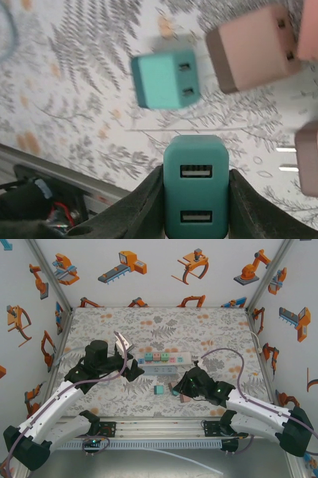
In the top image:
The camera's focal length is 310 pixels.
width of the small teal cube plug at [164, 81] in scene ... 4.8 centimetres
the brownish-pink plug at [251, 48] width (real) ... 4.9 centimetres
nearer the camera, the brownish-pink plug at [251, 48] or the fern-print table cover at [90, 50] ... The brownish-pink plug
the small teal cube plug at [164, 81] camera depth ... 22.0 centimetres
